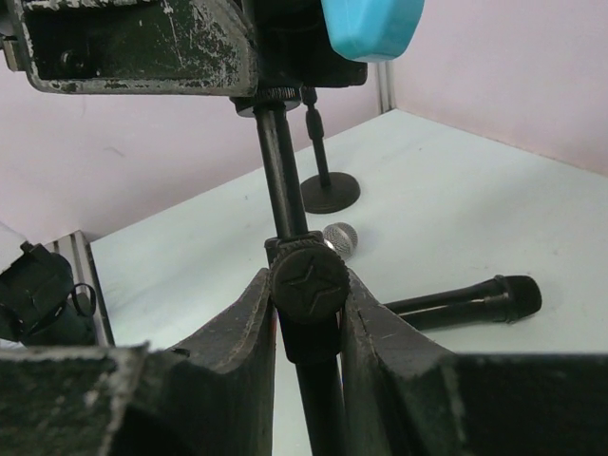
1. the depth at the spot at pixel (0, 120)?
63.7 centimetres.
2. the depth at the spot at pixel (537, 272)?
47.7 centimetres.
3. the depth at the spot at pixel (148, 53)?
11.0 centimetres.
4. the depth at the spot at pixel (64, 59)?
12.4 centimetres.
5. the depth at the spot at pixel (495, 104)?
73.2 centimetres.
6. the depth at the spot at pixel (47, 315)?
45.7 centimetres.
